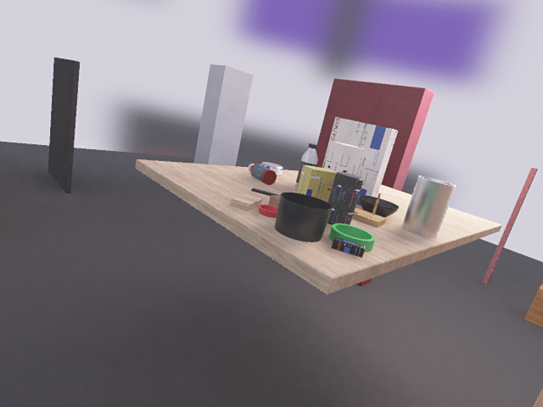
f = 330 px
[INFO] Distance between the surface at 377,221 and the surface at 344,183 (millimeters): 170 millimetres
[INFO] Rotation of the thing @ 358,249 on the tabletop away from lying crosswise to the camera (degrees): 16°
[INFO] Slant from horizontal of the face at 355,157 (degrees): 90°
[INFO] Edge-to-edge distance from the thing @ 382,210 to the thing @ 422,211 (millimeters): 28 millimetres
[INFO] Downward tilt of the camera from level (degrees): 15°
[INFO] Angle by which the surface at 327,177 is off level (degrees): 90°
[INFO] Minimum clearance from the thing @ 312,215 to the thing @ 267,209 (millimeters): 26 millimetres
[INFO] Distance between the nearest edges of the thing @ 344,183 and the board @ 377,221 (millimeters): 62 millimetres
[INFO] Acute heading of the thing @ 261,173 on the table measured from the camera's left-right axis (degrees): 59°
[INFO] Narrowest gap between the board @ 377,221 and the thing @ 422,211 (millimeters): 53 millimetres
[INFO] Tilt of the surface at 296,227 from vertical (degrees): 4°
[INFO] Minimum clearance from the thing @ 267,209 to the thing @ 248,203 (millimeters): 12 millimetres
